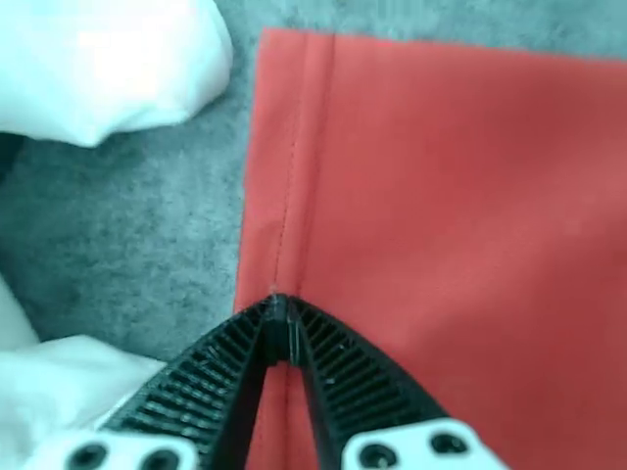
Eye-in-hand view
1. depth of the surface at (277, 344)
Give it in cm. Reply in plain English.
Relative to the camera, the surface at (277, 344) sits at a depth of 11.4 centimeters.
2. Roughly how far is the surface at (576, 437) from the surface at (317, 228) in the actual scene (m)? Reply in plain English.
The estimated distance from the surface at (317, 228) to the surface at (576, 437) is 0.093 meters.
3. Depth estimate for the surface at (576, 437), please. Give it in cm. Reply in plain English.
The depth of the surface at (576, 437) is 12.4 centimeters.
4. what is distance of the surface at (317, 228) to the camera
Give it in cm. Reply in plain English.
The distance between the lens and the surface at (317, 228) is 12.1 centimeters.
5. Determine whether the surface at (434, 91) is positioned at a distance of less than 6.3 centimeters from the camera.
no
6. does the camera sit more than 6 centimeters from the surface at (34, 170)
yes
